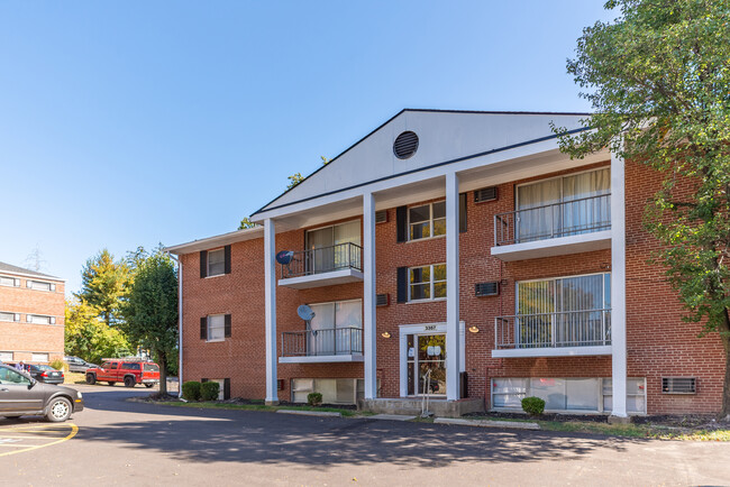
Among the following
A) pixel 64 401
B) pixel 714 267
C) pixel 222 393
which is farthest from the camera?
pixel 222 393

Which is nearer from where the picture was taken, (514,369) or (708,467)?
(708,467)

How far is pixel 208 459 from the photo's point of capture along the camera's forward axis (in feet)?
30.8

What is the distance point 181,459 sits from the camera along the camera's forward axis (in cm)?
939

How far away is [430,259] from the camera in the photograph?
60.8 ft

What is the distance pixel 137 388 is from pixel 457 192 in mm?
24976

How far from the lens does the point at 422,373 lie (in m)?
18.2

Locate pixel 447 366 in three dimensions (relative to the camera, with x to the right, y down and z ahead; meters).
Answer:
(2.21, 3.30, 15.84)

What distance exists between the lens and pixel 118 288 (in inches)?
2142

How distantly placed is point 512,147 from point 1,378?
13476 millimetres

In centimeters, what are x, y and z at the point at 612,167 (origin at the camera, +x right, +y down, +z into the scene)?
(583, -178, 1390)

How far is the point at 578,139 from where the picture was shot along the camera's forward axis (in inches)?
568

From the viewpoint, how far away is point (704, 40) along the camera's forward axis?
10859 mm

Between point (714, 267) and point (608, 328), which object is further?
point (608, 328)

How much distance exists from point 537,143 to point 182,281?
16319 mm

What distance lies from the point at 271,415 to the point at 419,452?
311 inches

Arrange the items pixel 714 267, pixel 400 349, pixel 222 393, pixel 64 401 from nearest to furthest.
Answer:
pixel 714 267 → pixel 64 401 → pixel 400 349 → pixel 222 393

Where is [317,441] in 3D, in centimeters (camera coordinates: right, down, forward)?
(-90, 375, 1117)

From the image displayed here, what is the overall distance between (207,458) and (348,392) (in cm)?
1083

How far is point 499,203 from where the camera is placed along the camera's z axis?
56.4 feet

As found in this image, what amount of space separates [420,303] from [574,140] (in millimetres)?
6934

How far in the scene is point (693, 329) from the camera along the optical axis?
532 inches

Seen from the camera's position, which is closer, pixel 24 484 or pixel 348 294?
pixel 24 484
